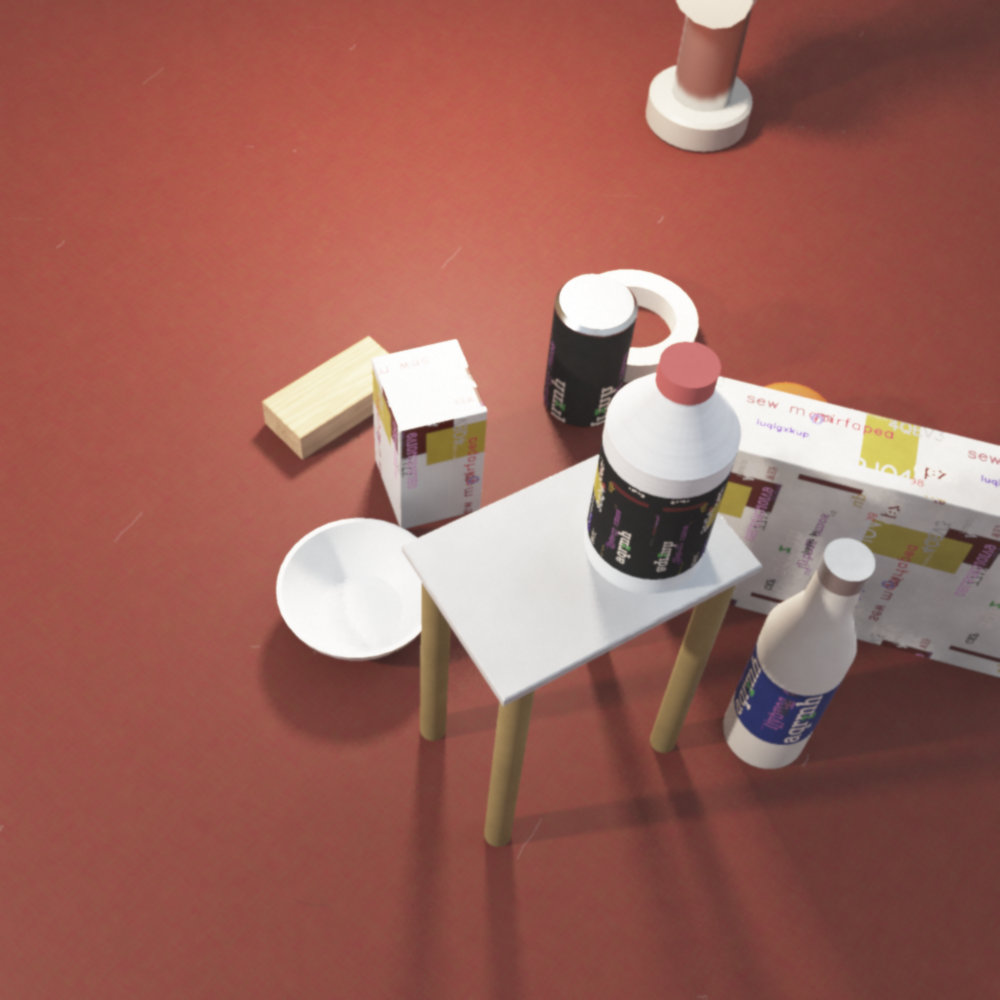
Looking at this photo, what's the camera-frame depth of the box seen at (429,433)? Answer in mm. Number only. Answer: 952
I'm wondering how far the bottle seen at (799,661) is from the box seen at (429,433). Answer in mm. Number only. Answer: 311
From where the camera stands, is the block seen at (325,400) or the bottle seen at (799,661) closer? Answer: bottle
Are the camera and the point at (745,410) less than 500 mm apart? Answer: No.
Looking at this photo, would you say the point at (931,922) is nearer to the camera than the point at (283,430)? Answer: Yes.
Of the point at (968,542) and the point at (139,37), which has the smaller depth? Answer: point at (968,542)
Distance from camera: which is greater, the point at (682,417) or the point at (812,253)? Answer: point at (812,253)
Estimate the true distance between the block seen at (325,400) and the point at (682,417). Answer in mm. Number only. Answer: 497
